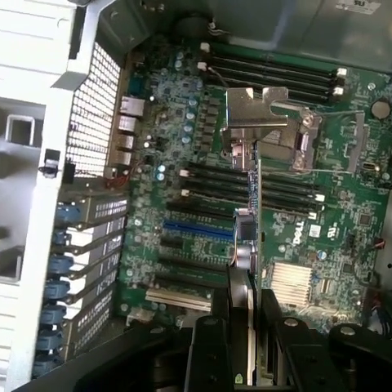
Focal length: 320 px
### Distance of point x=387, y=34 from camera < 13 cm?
no

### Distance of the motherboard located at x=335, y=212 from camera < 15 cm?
no

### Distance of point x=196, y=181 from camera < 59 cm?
yes

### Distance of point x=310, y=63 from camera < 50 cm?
yes

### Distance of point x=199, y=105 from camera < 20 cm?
no

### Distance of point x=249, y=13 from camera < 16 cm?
no

